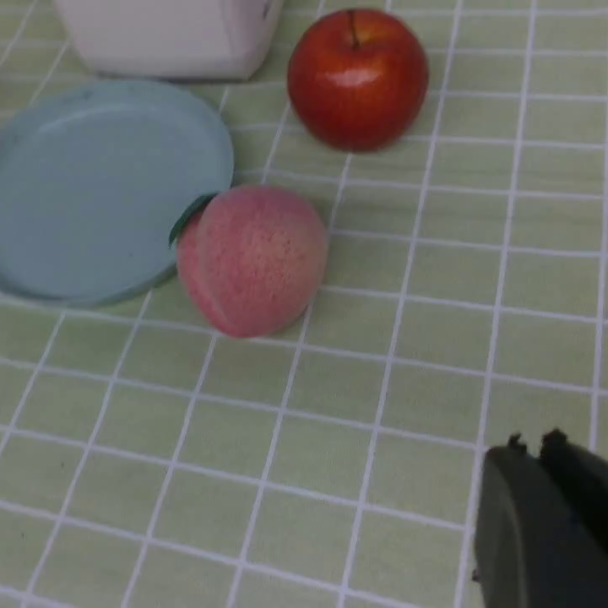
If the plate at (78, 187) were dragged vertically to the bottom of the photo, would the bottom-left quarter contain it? Yes.
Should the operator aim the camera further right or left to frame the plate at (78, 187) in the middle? Left.
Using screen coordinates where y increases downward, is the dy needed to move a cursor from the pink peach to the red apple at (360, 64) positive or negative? Negative.
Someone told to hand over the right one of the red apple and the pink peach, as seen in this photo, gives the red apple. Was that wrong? No.
